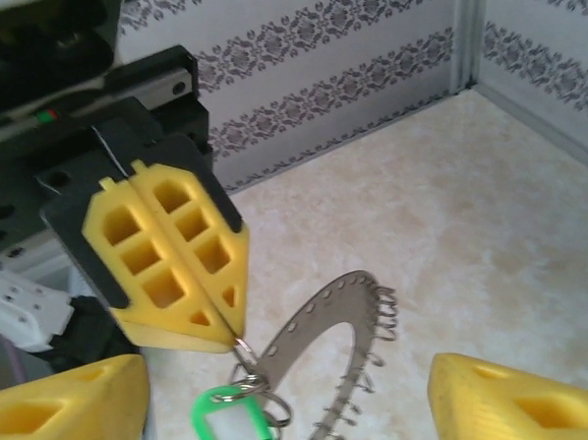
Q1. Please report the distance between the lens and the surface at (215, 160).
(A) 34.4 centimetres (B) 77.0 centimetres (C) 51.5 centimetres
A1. (B) 77.0 centimetres

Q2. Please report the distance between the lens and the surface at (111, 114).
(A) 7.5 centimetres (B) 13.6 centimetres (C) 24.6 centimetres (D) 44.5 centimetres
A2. (B) 13.6 centimetres

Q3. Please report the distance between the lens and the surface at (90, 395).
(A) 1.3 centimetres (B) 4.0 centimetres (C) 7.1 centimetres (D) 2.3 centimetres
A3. (C) 7.1 centimetres

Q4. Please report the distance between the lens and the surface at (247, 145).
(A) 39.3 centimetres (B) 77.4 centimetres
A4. (B) 77.4 centimetres

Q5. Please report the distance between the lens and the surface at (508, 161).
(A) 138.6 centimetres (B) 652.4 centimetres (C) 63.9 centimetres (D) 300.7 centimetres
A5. (C) 63.9 centimetres

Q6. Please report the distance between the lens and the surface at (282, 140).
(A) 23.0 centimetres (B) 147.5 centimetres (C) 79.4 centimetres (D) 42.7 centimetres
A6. (C) 79.4 centimetres

